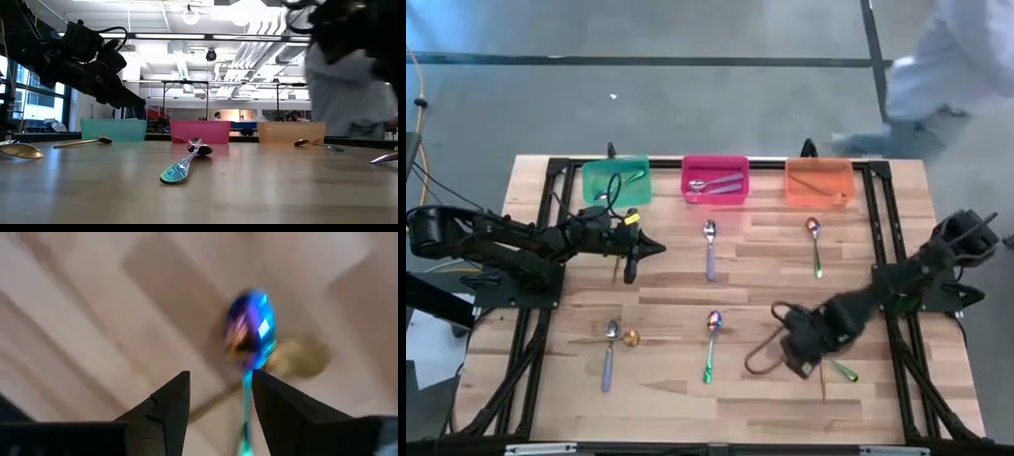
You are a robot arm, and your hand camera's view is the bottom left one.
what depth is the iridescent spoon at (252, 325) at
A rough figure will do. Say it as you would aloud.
One hundred thirty-three millimetres
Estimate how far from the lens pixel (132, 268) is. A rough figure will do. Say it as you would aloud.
One hundred forty-four millimetres
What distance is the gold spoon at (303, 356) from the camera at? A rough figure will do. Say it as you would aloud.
One hundred fifty-four millimetres
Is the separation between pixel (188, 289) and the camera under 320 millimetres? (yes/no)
Yes
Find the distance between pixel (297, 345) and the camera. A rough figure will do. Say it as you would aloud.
One hundred fifty-two millimetres
